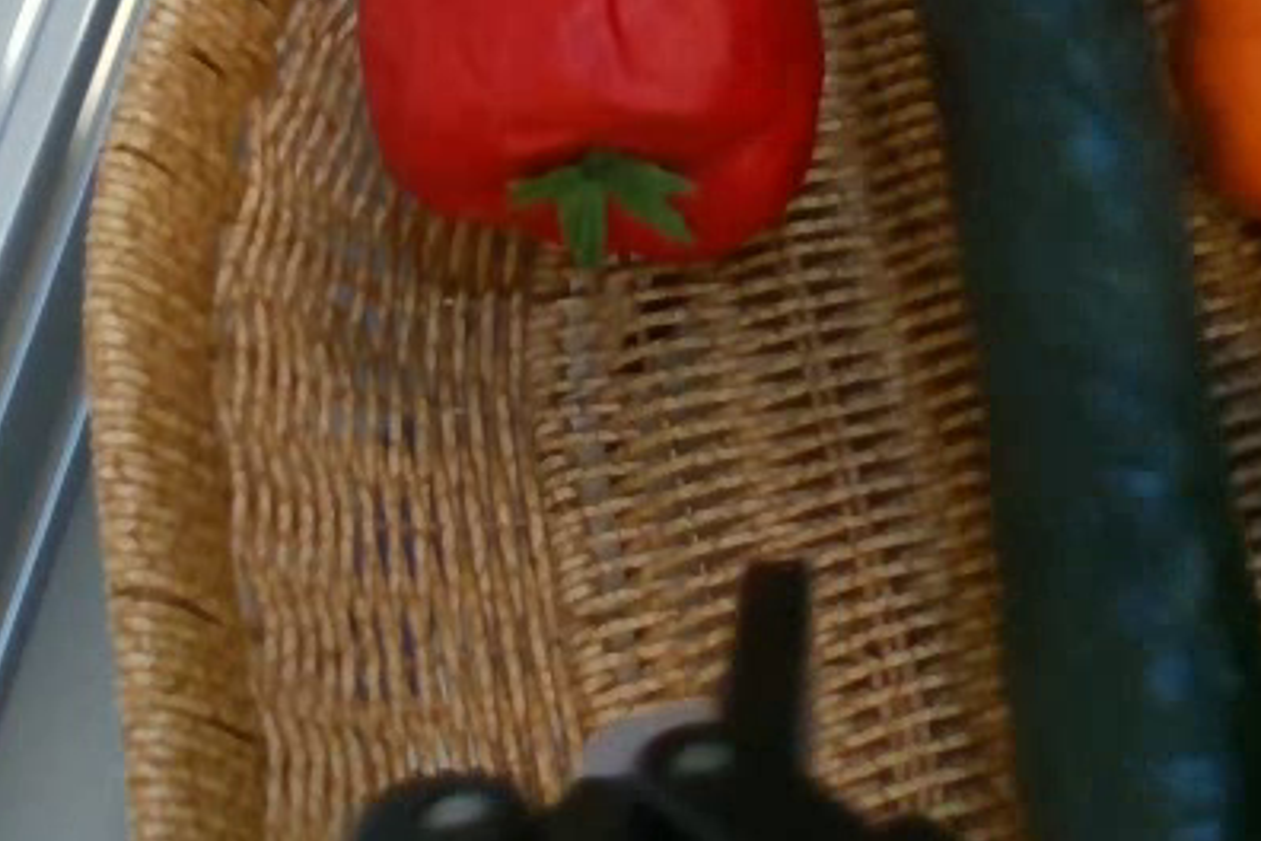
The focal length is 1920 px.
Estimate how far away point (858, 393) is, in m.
0.338
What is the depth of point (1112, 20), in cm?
29.1
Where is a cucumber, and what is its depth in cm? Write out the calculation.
Location: (1151, 762)
Opposite edges: (962, 243), (1183, 215)
Span in the image = sqrt((1183 - 962)^2 + (243 - 215)^2) = 223 px
Physical span ≈ 3.3 cm
Distance from the camera = focal length * physical span / span in the image = 1920 * 3.3 / 223 = 28.4 cm
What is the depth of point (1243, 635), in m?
0.268
